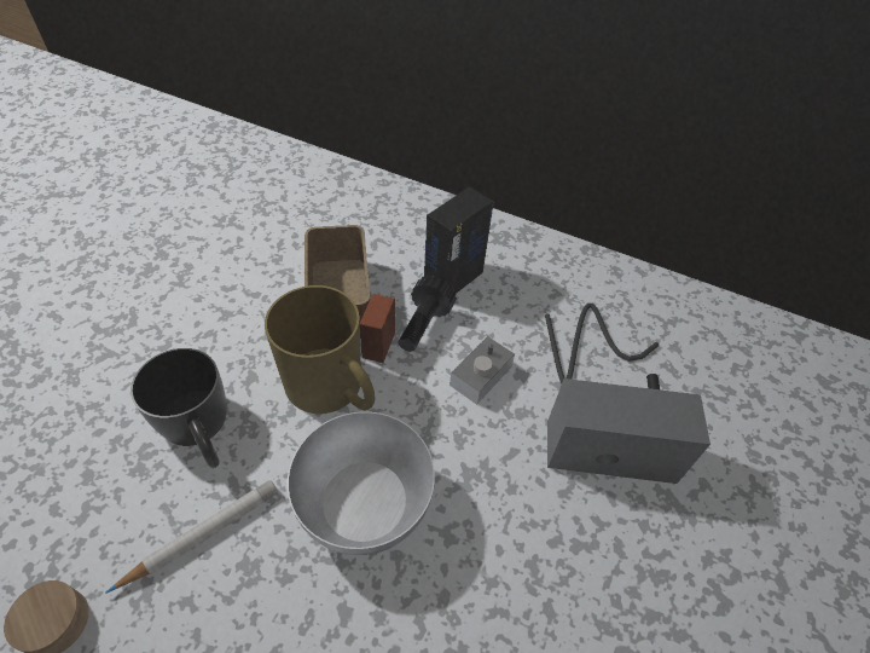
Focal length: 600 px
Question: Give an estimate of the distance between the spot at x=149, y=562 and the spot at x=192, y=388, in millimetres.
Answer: 170

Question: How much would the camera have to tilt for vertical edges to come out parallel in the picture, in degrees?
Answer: 51

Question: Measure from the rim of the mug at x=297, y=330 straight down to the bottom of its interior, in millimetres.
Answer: 93

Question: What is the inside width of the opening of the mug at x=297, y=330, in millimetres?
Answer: 79

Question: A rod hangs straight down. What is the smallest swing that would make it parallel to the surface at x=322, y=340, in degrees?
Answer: 2

